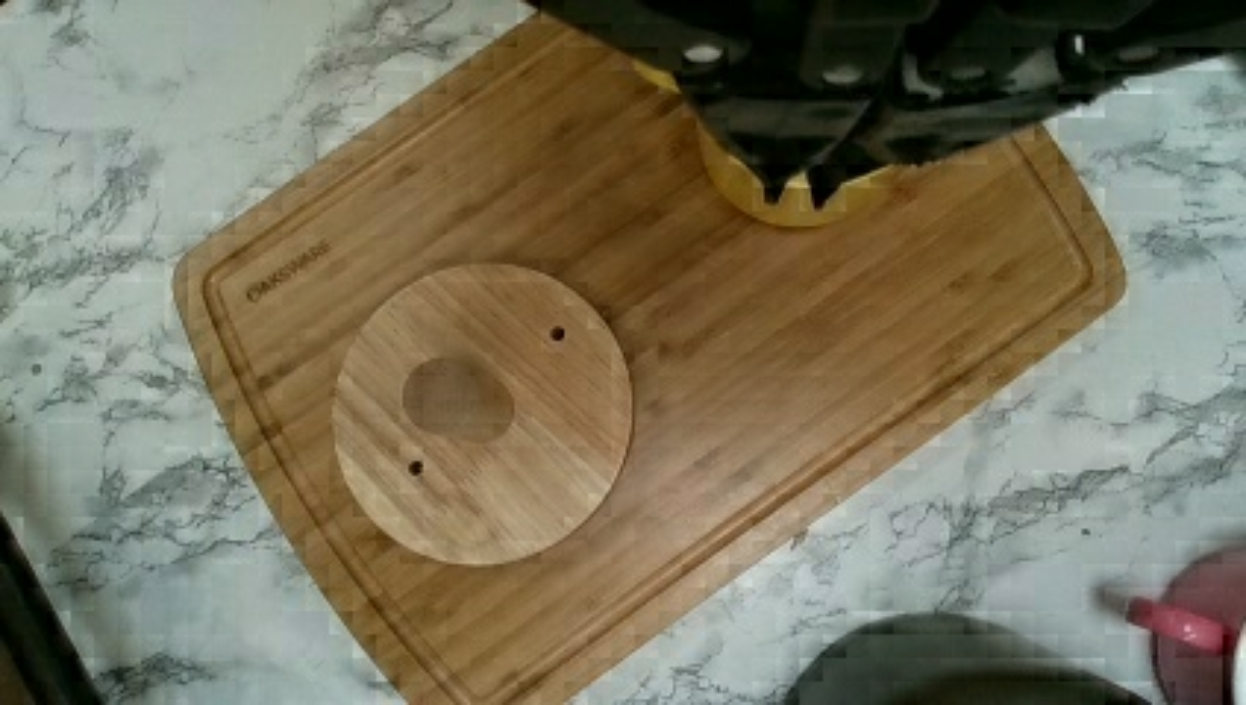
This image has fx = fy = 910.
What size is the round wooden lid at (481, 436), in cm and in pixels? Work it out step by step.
Actual size ≈ 13.9 cm
Endpoints: (481, 265), (481, 562)
Size in pixels = 562 − 265 = 297 px
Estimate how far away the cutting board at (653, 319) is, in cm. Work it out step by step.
Actual size ≈ 29.5 cm
Endpoints: (469, 62), (803, 527)
Size in pixels = √((803 − 469)² + (527 − 62)²) = 573 px
Distance = focal length × actual size / size in pixels = 910 × 29.5 / 573 = 46.8 cm
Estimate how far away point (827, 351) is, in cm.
44.7
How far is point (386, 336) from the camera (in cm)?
43.4
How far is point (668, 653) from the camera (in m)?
0.444
